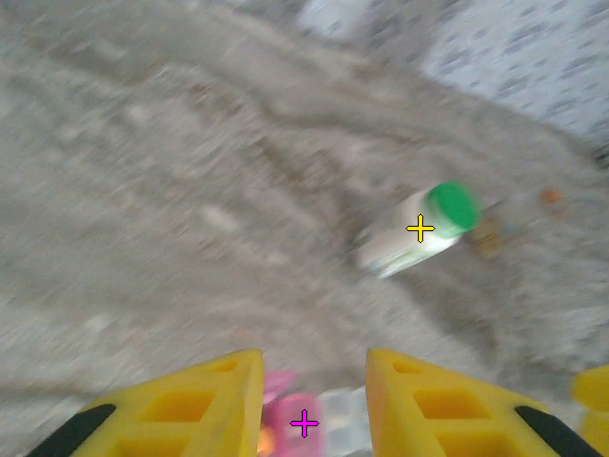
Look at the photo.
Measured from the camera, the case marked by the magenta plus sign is 24.6 cm away.
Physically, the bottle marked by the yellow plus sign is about 11.1 cm in length.
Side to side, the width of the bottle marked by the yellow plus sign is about 4.9 cm.
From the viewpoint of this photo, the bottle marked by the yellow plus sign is 27.6 cm away.
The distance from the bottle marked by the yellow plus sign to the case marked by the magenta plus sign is 15.7 cm.
